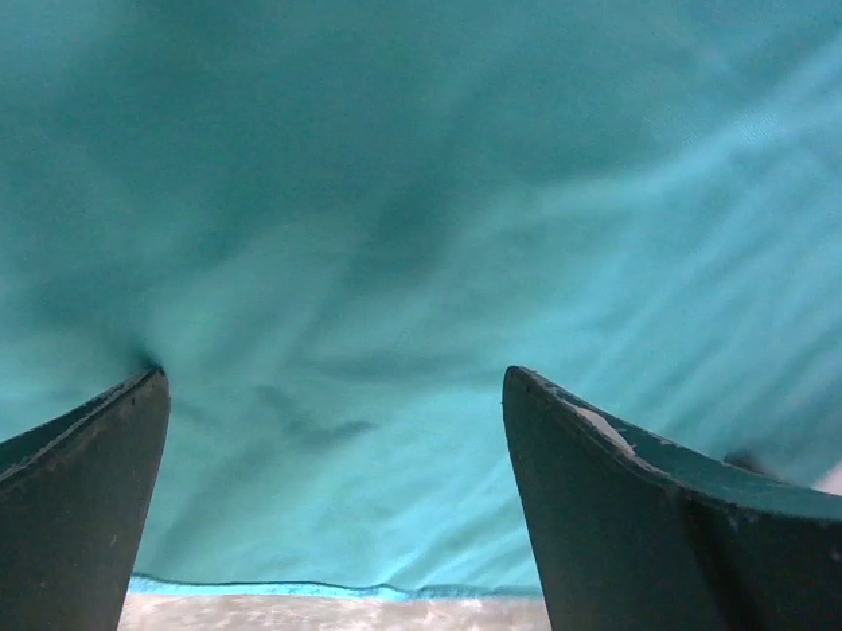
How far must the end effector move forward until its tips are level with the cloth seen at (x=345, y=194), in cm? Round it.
Estimated 3 centimeters.
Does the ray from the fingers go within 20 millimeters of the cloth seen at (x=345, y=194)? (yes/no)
no
